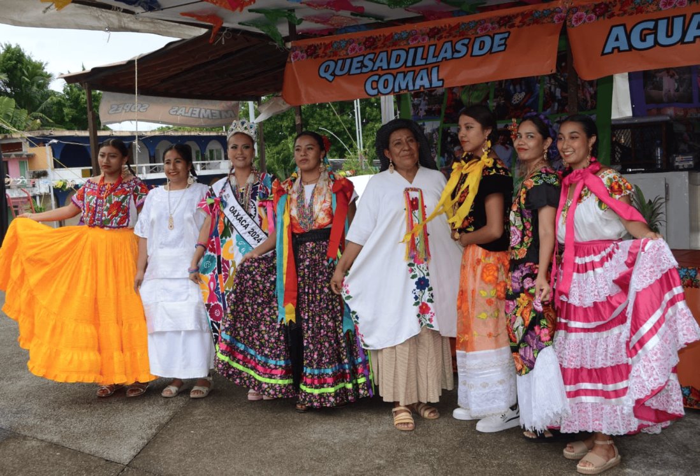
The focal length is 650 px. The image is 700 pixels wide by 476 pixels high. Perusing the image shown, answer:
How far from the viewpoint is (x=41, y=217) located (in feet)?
16.4

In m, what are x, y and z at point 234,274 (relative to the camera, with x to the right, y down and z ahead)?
(-0.82, 0.26, 4.62)

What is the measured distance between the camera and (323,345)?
165 inches

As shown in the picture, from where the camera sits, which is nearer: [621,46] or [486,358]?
[486,358]

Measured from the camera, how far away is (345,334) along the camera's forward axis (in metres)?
4.21

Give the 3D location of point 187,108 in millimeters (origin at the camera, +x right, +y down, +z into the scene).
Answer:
(-2042, -1637, 8141)

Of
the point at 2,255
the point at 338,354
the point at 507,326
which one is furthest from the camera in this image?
the point at 2,255

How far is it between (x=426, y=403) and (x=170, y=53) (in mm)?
3939

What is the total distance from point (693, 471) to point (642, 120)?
5247mm

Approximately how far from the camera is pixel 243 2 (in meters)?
4.26

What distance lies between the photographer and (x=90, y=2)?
193 inches

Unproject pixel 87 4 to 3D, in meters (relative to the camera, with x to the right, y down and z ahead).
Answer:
(-1.99, -1.78, 4.91)

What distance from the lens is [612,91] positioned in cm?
566

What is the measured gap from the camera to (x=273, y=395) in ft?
14.1

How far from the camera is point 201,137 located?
35.8 m

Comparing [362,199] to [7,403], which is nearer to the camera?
[362,199]

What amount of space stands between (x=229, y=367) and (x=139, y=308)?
0.94 meters

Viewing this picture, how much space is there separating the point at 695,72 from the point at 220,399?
16.2ft

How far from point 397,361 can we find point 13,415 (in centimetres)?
280

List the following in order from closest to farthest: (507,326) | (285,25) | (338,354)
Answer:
(507,326)
(338,354)
(285,25)

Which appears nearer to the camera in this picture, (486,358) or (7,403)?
(486,358)

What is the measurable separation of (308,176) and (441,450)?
192 centimetres

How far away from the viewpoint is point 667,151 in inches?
288
